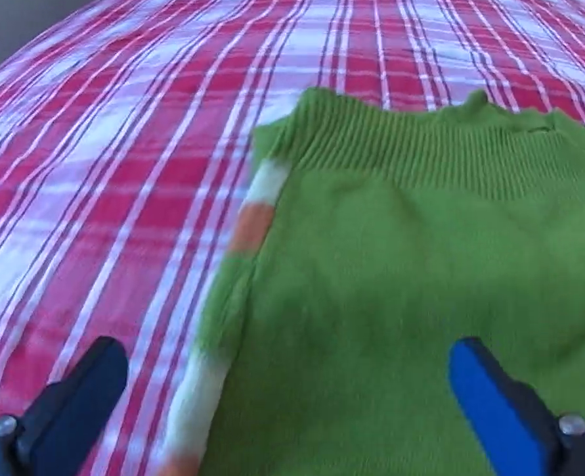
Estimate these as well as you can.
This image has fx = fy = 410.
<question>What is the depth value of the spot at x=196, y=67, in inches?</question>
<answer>Estimated at 13.9 inches.</answer>
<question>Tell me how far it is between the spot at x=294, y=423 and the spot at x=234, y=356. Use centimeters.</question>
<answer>About 3.3 centimeters apart.</answer>
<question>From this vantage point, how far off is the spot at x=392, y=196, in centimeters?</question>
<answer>That's 19.7 centimeters.</answer>
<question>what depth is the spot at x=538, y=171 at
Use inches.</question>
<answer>8.6 inches, roughly.</answer>
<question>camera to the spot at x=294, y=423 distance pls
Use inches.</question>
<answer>Approximately 5.3 inches.</answer>
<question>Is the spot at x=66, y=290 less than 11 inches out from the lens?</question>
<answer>yes</answer>
